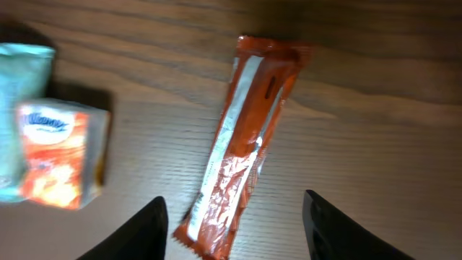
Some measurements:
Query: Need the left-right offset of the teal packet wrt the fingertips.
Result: Left: 14.5cm
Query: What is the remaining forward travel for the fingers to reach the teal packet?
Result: 9.8cm
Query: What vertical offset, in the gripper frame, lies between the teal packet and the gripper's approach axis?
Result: Up: 4.8cm
